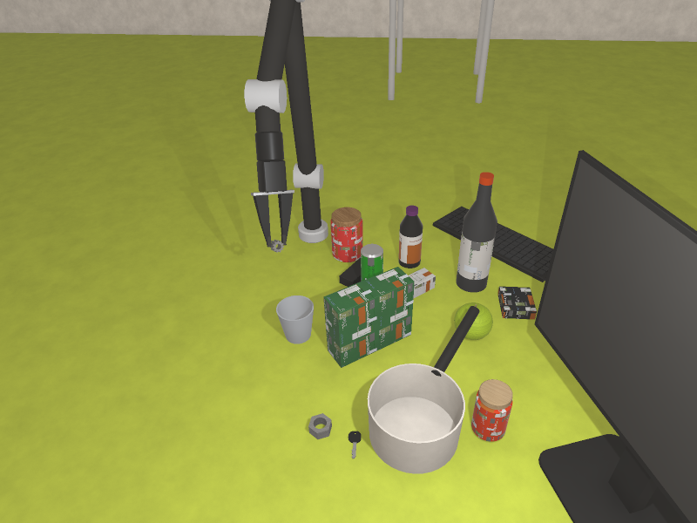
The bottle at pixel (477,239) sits 1193 mm from the camera.
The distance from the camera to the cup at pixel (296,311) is 1190 mm.
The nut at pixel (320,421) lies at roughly 995 mm from the camera.
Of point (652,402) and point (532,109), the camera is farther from point (532,109).
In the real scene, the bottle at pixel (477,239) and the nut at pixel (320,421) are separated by 533 mm, point to point.
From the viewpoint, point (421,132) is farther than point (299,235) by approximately 555 mm.
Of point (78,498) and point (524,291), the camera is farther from point (524,291).
